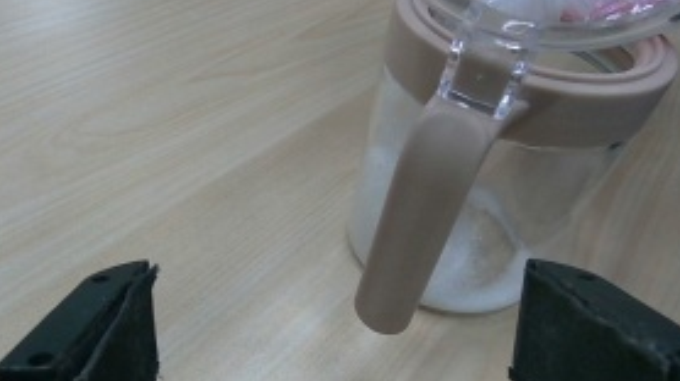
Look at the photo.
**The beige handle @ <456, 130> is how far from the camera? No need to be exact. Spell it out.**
Twelve centimetres

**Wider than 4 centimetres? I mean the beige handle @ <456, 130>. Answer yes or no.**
No

